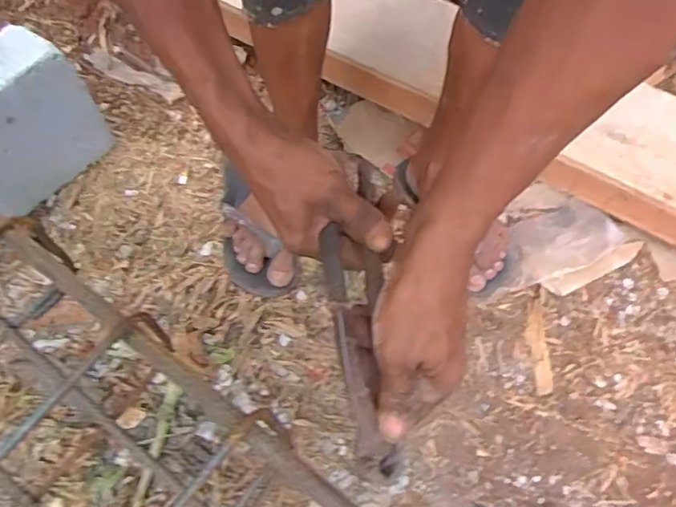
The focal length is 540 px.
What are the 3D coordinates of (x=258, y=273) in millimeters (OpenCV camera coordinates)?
(-106, 27, 722)

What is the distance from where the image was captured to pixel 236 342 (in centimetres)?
68.8

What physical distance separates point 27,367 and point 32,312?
20.3 cm

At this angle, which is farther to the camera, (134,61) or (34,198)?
(134,61)

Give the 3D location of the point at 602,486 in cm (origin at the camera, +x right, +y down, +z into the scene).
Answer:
(29.8, 26.2, 60.7)

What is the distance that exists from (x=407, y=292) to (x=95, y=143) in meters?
0.67

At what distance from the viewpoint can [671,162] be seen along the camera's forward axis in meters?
0.70

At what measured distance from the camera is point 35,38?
2.247 feet

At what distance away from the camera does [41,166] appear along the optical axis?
2.403ft

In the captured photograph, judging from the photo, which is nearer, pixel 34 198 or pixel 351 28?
pixel 34 198

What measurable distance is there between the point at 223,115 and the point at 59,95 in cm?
50.3

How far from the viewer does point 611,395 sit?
0.66 m

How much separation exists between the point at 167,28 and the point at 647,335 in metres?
0.68

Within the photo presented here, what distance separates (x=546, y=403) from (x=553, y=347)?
75 mm

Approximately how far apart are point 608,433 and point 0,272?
793mm

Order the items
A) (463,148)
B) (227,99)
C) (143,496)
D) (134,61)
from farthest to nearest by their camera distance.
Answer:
(134,61), (143,496), (227,99), (463,148)

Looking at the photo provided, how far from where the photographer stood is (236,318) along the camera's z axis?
70.3 centimetres

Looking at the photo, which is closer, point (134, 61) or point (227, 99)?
point (227, 99)

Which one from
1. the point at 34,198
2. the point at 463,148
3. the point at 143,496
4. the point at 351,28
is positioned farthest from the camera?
the point at 351,28

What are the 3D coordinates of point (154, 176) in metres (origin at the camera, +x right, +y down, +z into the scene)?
(-0.279, -0.116, 0.820)

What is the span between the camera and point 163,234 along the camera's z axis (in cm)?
78.0

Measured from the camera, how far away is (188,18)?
12.24 inches

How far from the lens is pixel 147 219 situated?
2.592 feet
